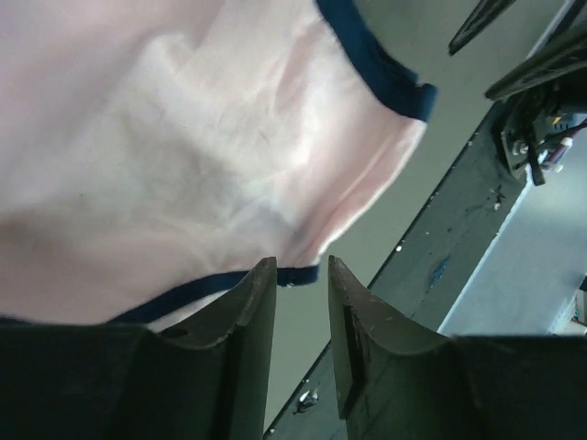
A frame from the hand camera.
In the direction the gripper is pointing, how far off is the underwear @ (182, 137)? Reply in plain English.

That'd be 1.9cm.

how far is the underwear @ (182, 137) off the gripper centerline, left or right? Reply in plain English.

For the underwear @ (182, 137): 4.1cm to the left.

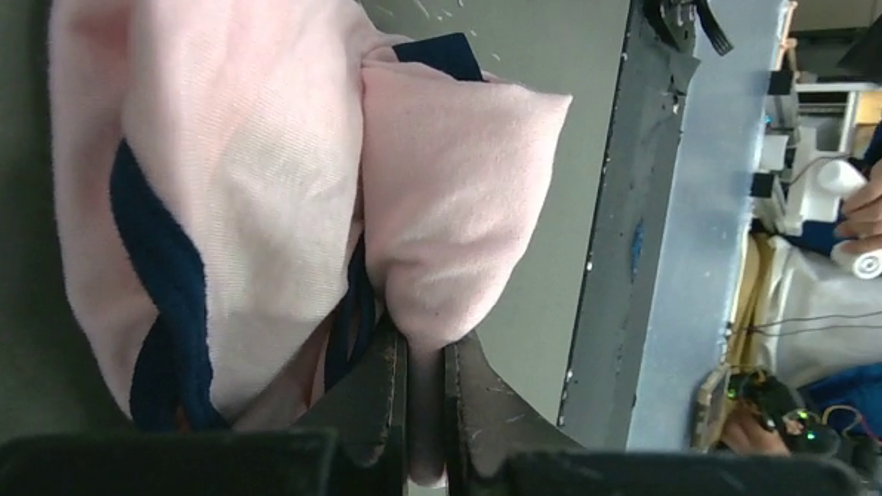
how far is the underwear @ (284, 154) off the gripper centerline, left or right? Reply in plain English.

For the underwear: 2.3cm to the left.

